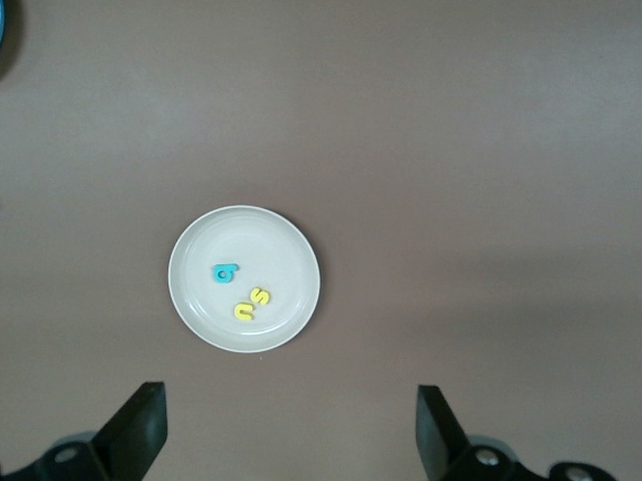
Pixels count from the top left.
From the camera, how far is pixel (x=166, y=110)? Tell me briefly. 54.2 centimetres.
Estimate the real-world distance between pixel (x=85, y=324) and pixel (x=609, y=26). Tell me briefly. Approximately 78.3 centimetres.
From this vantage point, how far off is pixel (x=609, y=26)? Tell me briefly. Around 50.8 centimetres.
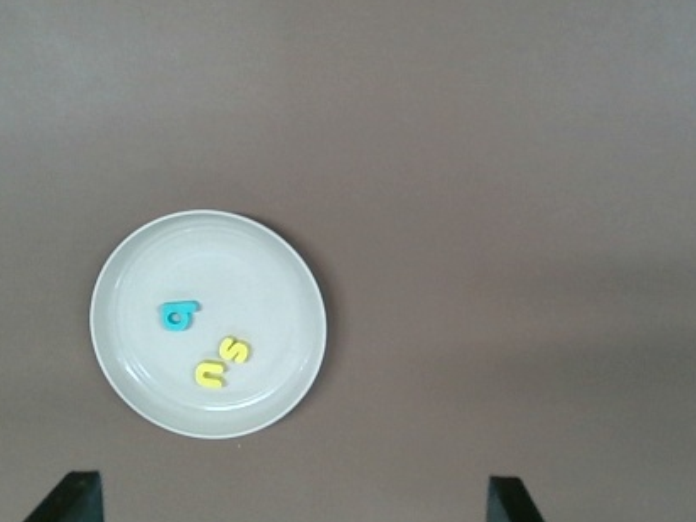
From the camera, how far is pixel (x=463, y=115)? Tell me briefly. 53.0 centimetres.
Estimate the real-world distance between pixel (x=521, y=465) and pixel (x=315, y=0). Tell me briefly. Approximately 43.6 centimetres.
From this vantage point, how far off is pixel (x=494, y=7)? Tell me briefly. Around 51.3 centimetres.
